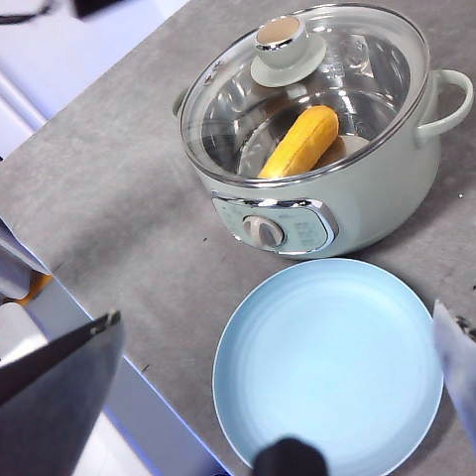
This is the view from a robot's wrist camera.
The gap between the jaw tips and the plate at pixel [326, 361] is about 28.0cm.
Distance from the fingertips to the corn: 34.9cm.
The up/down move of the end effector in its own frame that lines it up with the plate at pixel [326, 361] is 17.5cm down.
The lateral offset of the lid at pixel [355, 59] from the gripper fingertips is 7.8cm right.
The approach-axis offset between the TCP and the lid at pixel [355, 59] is 39.6cm.
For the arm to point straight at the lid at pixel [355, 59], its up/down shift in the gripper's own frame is 7.6cm up.
